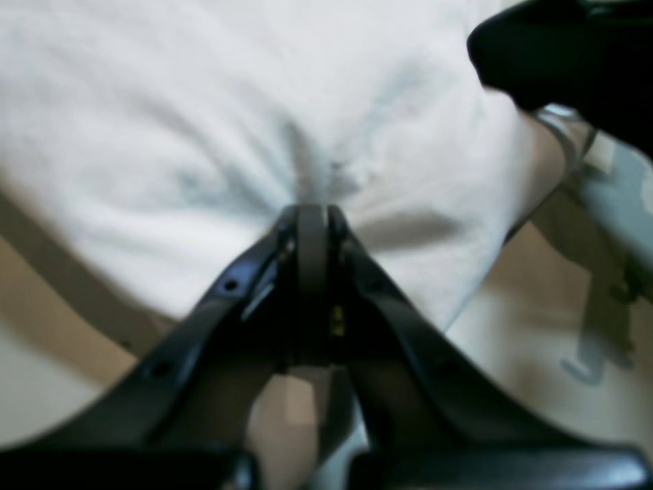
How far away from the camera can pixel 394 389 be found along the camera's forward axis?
7.0cm

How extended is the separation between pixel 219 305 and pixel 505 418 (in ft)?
0.181

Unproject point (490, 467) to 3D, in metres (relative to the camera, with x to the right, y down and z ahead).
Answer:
(0.017, 0.023, 0.039)

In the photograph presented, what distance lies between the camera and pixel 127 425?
5.0cm

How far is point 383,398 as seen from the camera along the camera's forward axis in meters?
0.076

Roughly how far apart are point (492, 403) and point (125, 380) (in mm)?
58

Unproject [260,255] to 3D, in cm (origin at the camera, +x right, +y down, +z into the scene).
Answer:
(-1.7, 0.3, 9.6)

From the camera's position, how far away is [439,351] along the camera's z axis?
0.066 metres

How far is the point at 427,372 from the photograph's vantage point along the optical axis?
6.2 cm

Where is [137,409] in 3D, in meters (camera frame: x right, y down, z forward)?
(-0.028, 0.024, 0.053)

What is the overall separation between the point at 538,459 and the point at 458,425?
13 millimetres

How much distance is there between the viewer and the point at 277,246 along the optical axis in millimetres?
100

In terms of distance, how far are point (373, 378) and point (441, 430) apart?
2.8 cm

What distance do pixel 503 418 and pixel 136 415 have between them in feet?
0.174

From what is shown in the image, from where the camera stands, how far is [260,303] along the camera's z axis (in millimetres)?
84

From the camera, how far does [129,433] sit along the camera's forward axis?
0.049 meters

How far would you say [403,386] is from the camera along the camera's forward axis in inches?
2.59
